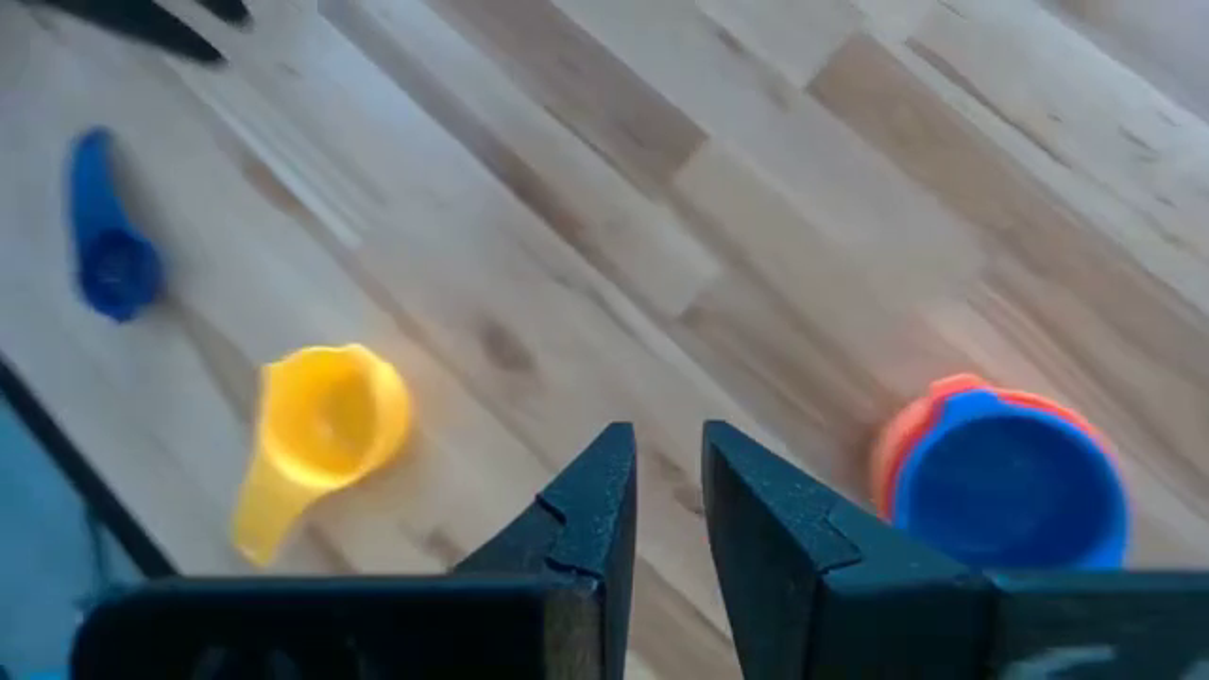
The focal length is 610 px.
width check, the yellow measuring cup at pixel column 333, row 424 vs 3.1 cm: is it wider Yep
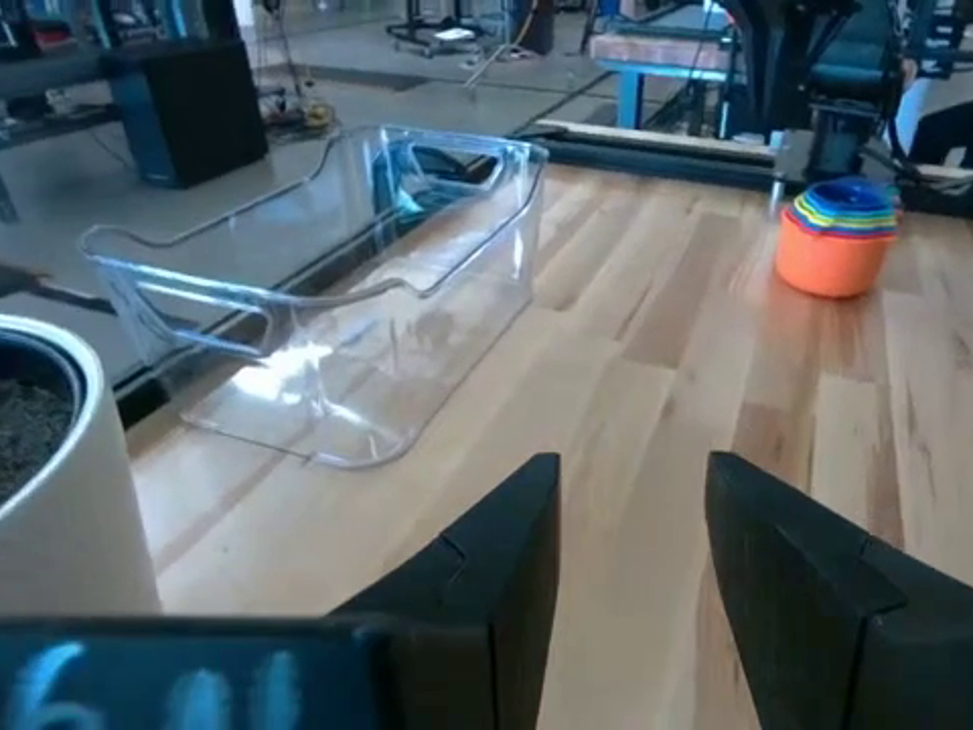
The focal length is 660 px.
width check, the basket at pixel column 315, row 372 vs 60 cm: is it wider Nope
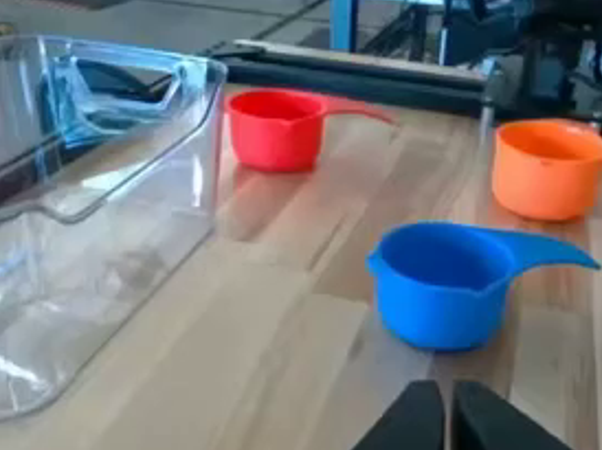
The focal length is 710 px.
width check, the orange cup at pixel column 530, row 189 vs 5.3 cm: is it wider Yep
